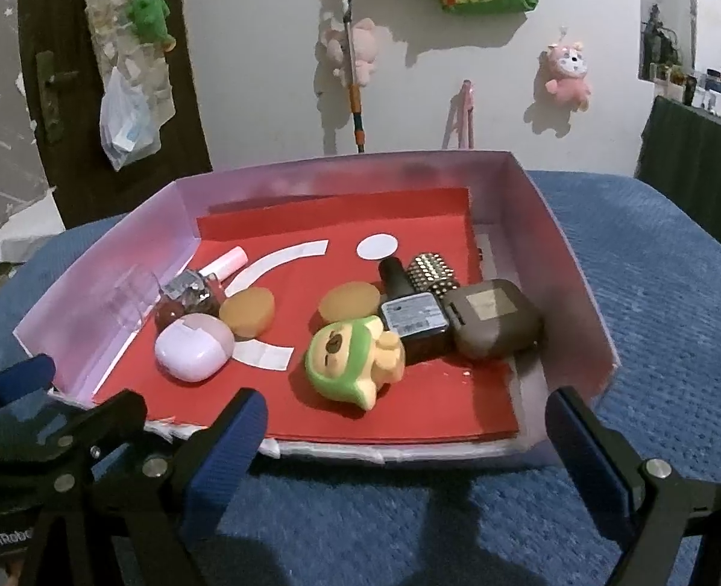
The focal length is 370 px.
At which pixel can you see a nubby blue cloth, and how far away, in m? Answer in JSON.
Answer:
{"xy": [706, 353], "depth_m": 0.153}

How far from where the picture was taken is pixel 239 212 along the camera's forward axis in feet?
1.063

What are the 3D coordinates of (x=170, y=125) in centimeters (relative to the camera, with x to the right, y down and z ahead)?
(-72.4, -61.1, 114.6)

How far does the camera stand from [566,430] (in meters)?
0.085

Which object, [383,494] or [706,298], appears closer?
[383,494]

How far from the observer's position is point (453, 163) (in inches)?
10.77

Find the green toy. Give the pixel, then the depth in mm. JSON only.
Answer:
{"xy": [350, 359], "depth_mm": 163}

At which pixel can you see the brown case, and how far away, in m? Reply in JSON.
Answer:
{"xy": [495, 317], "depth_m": 0.182}

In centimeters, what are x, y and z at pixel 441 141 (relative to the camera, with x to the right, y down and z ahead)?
(29.1, -56.2, 126.9)

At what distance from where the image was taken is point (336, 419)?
174 millimetres

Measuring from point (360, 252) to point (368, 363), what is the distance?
142 mm

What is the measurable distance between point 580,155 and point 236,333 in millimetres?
1450

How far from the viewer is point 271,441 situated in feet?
0.415

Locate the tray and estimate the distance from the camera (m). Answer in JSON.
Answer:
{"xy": [561, 257], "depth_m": 0.151}

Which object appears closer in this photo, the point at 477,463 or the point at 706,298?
the point at 477,463

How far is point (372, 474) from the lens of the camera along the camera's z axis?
15.0 centimetres

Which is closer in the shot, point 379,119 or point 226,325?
point 226,325

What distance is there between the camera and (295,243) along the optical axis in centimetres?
31.6

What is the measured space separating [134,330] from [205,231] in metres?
0.126

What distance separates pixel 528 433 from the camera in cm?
14.8

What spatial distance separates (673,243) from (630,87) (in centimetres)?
125.4
